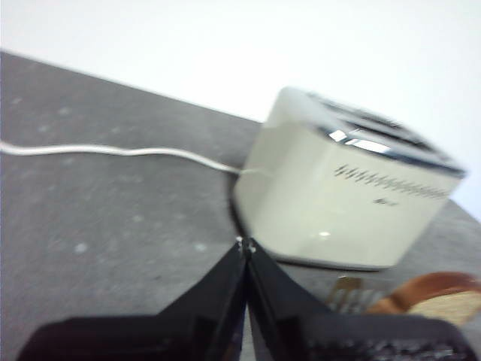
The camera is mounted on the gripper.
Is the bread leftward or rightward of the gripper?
Right.
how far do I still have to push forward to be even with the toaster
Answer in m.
0.221 m.
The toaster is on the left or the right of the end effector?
Right.
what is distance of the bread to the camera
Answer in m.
0.251 m.
